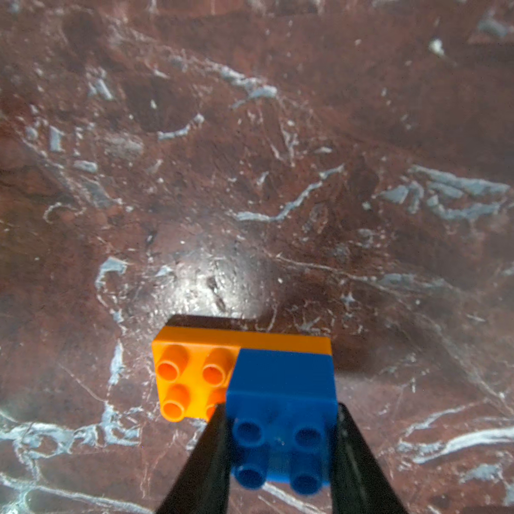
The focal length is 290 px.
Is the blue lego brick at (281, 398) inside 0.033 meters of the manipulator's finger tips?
yes
